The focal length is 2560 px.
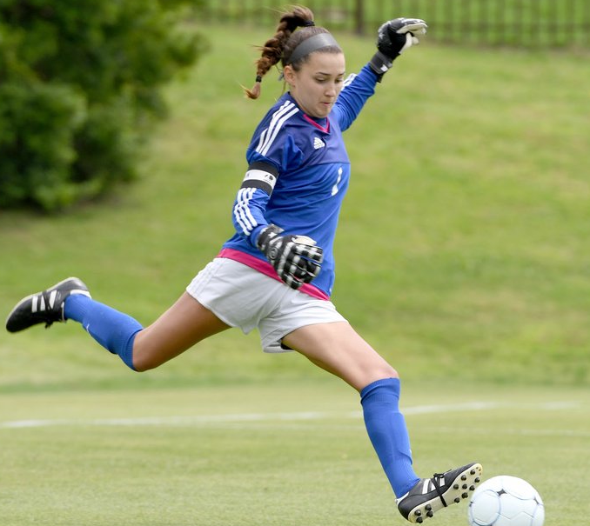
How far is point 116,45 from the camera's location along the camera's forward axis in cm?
4488

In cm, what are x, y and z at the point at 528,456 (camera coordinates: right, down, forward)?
(166, 138, 1816)

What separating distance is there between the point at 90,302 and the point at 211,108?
132 feet

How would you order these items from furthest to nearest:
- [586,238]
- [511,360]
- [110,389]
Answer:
[586,238] → [511,360] → [110,389]

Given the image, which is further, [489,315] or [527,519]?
[489,315]

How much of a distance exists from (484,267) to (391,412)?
32.6 meters

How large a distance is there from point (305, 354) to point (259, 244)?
90 cm

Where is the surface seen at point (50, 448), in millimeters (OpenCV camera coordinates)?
(-1788, 1353, 18692)

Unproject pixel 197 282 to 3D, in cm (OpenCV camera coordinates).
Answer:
(-46, 9, 1203)

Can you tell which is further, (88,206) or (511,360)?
(88,206)

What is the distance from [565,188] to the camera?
49.1 m

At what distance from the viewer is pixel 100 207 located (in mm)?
47900

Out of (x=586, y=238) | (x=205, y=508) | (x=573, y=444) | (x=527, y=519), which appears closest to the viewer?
(x=527, y=519)

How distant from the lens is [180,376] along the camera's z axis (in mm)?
35566

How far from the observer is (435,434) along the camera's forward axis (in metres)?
21.3

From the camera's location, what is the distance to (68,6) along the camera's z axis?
43133mm

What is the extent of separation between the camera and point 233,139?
52.2 m

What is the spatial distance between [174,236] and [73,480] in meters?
30.2

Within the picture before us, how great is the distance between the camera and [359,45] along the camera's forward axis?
56.2m

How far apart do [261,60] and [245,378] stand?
23.3 m

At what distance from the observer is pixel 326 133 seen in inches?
475

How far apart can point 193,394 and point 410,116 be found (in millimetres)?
23253

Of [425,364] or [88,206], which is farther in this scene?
[88,206]
